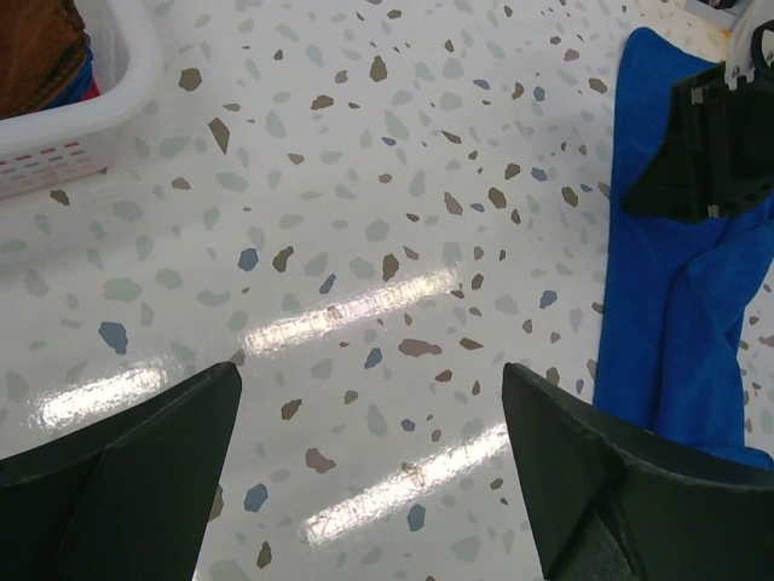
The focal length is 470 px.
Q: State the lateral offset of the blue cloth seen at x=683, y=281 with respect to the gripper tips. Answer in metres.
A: 0.258m to the right.
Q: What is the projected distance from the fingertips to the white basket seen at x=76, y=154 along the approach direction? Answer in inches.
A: That'd be 5.3in.
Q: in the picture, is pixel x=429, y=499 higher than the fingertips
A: No.
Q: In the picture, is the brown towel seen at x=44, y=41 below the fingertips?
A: No.
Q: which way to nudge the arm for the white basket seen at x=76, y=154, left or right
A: Left, no doubt.
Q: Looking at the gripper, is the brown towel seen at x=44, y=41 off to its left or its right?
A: Left, I think.
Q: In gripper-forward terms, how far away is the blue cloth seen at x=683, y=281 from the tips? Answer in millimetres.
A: 193mm forward.
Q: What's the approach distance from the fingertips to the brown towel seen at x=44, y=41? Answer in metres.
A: 0.156m ahead.
